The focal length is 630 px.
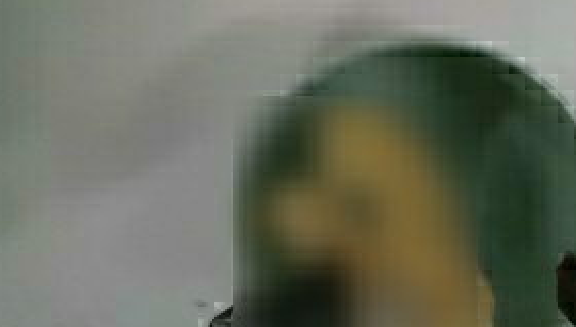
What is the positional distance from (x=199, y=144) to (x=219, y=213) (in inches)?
1.19

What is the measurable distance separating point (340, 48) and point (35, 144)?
13.3 cm

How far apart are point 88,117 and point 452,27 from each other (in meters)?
0.16

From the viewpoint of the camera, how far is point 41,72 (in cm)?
27.4

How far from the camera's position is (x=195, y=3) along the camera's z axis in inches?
10.91

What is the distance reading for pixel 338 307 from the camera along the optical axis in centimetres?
12.7

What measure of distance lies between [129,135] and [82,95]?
0.088 ft

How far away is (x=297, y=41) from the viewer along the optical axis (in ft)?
0.89

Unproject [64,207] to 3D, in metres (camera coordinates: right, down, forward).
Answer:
(-0.090, 0.018, 0.262)

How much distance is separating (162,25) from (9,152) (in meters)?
0.08

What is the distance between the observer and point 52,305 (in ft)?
0.84

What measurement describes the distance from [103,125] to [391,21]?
0.426ft

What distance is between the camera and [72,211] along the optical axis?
0.26 metres

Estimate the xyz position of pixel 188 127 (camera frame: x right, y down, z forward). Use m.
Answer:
(-0.041, -0.015, 0.266)

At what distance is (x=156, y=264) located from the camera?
25.6 centimetres

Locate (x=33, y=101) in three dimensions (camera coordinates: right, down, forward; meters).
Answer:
(-0.106, -0.026, 0.271)

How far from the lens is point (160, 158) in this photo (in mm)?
264

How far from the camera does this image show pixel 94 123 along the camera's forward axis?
0.27 meters
